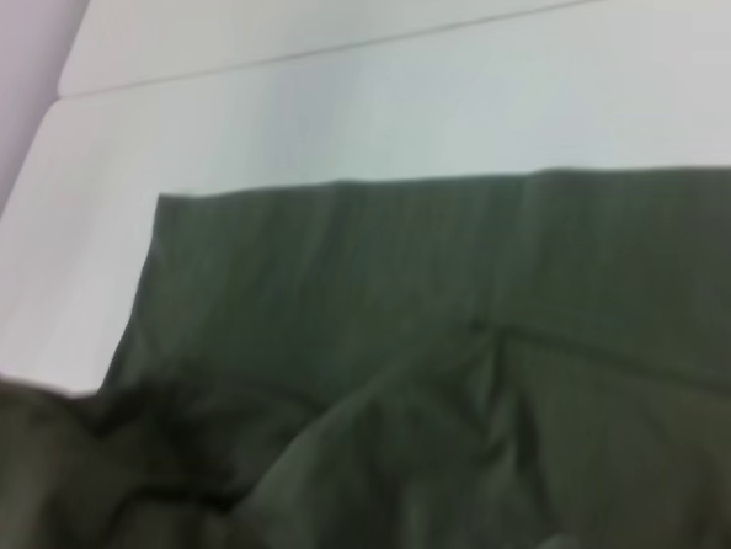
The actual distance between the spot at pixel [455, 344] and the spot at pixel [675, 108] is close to 16.3 cm.
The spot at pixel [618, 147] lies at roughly 38.1 cm from the camera.
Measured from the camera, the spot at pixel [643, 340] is 33.9 cm away.
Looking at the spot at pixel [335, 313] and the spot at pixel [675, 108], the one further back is the spot at pixel [335, 313].
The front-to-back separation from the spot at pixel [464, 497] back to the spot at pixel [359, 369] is 7.7 cm.
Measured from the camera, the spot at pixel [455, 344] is 40.5 cm away.
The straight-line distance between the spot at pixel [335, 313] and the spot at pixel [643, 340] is 19.9 cm.
